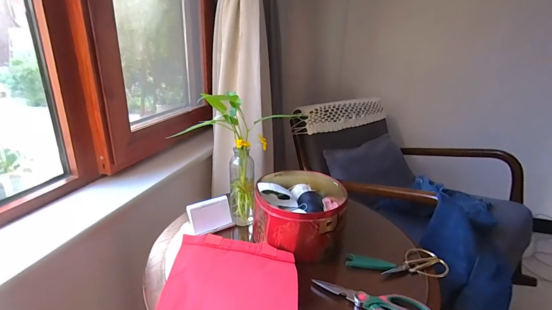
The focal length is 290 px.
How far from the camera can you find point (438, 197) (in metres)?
0.796

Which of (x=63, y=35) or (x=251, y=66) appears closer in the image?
(x=63, y=35)

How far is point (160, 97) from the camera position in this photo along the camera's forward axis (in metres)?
1.368

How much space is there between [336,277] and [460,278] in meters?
0.412

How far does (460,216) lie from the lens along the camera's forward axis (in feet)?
2.522

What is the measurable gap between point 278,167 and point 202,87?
1.465ft

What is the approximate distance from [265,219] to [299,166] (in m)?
0.628

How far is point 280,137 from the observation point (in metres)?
1.127

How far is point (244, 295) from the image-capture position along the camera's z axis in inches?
18.13

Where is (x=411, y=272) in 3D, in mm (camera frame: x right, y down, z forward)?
(267, 231, 576)

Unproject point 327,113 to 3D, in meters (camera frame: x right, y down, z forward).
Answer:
(0.219, -0.176, 1.243)

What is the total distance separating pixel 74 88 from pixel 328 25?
149.5cm

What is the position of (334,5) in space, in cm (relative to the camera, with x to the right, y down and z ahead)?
(34.8, -88.6, 173.4)

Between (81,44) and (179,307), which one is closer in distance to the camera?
(179,307)

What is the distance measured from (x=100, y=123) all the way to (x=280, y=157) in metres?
0.633

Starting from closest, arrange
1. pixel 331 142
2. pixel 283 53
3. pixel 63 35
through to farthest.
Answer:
pixel 63 35
pixel 331 142
pixel 283 53

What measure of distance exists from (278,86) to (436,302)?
2.591 ft

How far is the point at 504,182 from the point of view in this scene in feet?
4.141

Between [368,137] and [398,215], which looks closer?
[398,215]

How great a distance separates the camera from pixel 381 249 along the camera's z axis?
696mm

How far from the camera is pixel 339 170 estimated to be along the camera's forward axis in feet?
3.923

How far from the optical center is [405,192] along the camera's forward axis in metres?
0.853

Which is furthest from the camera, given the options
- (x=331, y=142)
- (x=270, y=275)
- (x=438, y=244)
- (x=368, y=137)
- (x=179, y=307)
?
(x=368, y=137)
